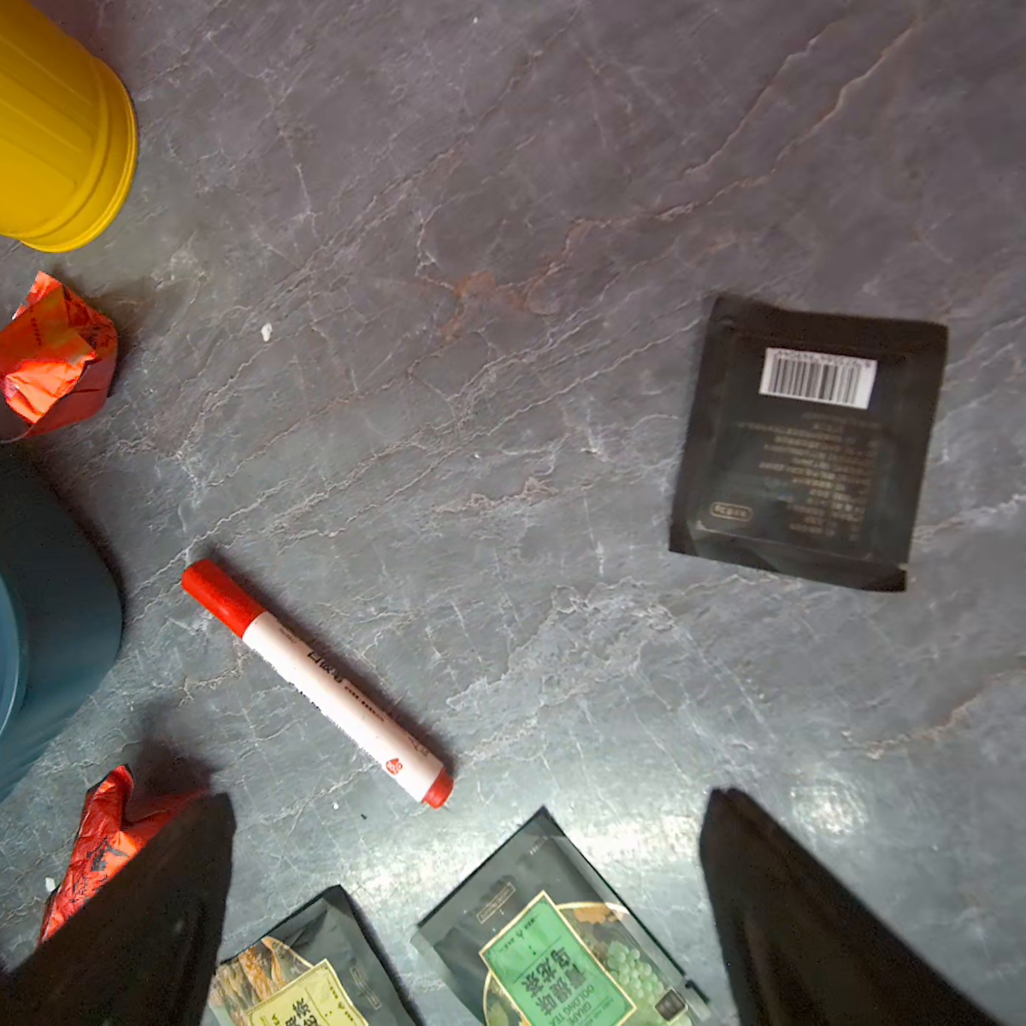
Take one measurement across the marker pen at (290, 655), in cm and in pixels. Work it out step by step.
Real span ≈ 14.3 cm
Opposite edges: (192, 566), (447, 798)
Span in pixels = sqrt((447 - 192)^2 + (798 - 566)^2) = 345 px
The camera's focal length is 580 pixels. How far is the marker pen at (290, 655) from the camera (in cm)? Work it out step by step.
Distance from the camera = focal length * real span / span in pixels = 580 * 14.3 / 345 = 24.0 cm
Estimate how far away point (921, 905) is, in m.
0.203
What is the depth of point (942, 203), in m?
0.200
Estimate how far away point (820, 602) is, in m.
0.210
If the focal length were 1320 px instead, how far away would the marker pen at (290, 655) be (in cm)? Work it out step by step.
Distance from the camera = focal length * real span / span in pixels = 1320 * 14.3 / 345 = 54.7 cm
